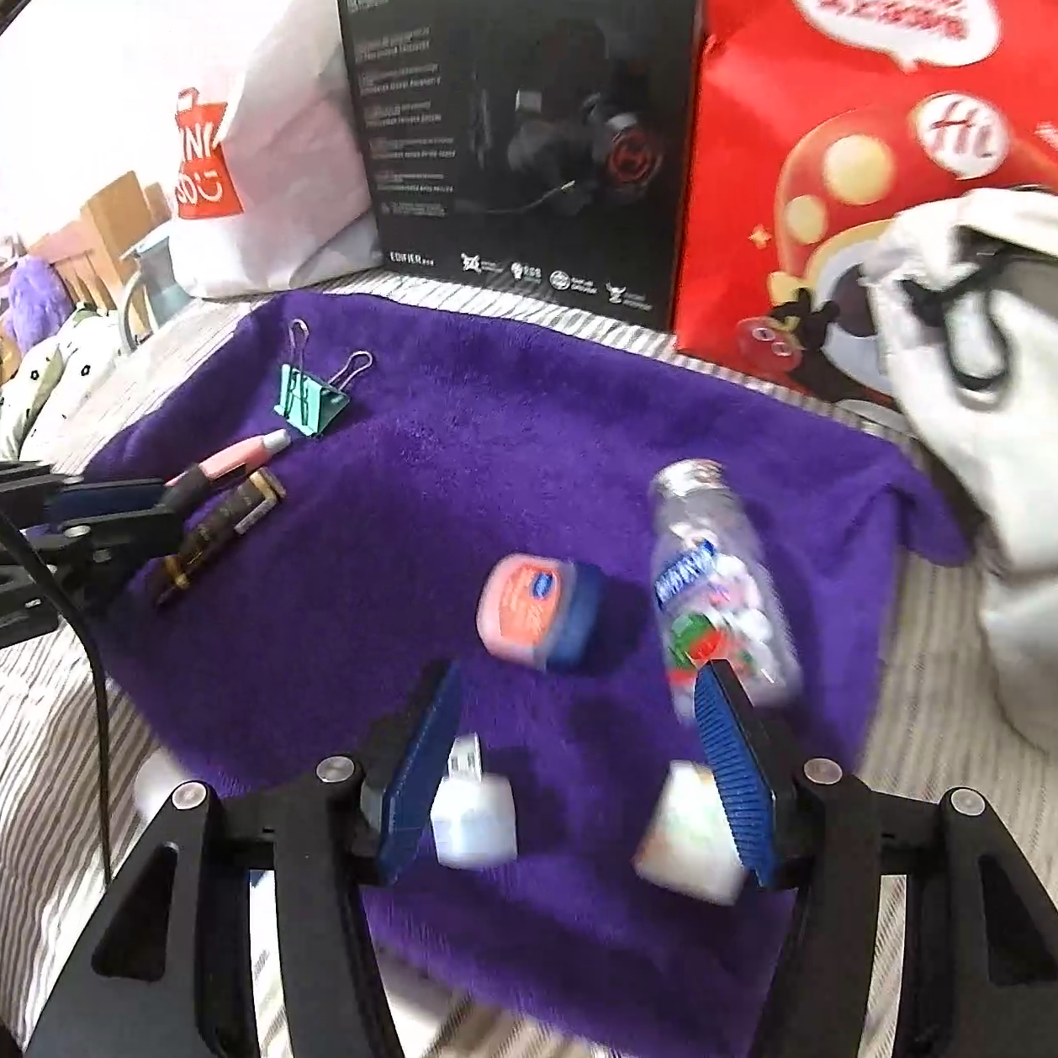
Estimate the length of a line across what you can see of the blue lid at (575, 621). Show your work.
Actual size ≈ 3.4 cm
Endpoints: (563, 670), (590, 563)
Size in the image = sqrt((590 - 563)^2 + (670 - 563)^2) = 110 px
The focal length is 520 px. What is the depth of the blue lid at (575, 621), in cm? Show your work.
Distance from the camera = focal length * actual size / size in the image = 520 * 3.4 / 110 = 16.1 cm
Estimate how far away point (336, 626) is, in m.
0.169
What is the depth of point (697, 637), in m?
0.139
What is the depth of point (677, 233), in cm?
21.6
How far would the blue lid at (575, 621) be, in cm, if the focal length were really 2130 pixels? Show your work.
Distance from the camera = focal length * actual size / size in the image = 2130 * 3.4 / 110 = 65.8 cm
